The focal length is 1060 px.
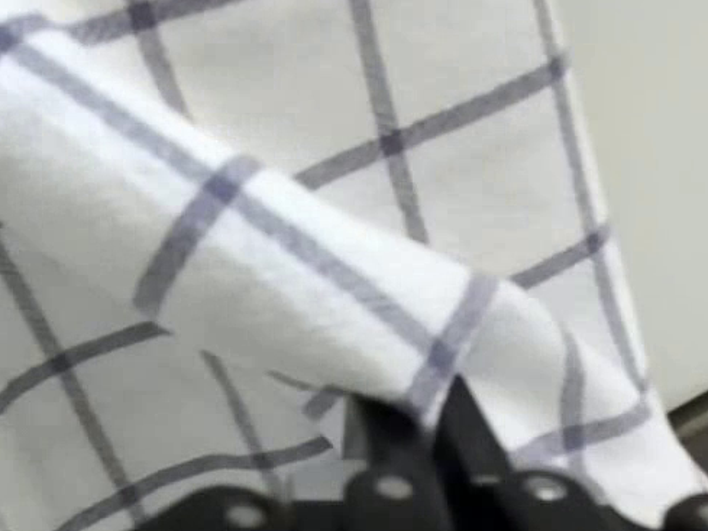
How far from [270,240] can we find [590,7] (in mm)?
132

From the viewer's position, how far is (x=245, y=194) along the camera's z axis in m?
0.149

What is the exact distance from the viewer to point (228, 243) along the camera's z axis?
147 mm

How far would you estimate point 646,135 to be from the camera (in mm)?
264

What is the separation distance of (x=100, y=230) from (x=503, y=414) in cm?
6.8

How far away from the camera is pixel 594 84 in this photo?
0.258m

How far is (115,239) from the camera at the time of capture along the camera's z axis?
147 millimetres

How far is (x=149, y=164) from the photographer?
146 mm

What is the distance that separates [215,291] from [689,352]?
172 millimetres

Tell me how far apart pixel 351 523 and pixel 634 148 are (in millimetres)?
168

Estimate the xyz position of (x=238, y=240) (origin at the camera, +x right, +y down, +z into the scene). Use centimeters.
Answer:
(-1.6, -0.3, 14.8)

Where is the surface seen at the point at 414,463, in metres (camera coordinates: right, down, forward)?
(0.008, 0.026, 0.139)

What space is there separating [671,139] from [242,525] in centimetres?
18.3

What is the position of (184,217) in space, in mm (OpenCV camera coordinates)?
(-24, -7, 146)

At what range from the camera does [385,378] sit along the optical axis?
153mm

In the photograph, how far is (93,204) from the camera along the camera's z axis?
146 mm

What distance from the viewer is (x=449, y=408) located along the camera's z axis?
15.6cm
